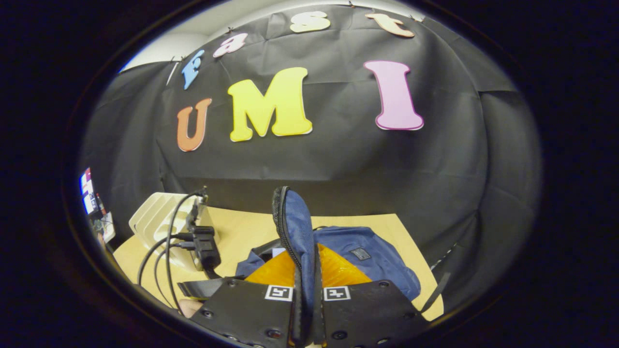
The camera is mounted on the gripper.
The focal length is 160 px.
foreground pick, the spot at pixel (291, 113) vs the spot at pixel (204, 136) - The spot at pixel (291, 113).
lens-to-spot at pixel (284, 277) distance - 3.4 inches.
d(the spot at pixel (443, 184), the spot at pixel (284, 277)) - 24.3 inches.
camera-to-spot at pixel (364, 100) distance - 16.4 inches.
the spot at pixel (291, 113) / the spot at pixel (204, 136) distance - 17.4 inches.
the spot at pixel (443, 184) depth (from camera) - 16.6 inches.
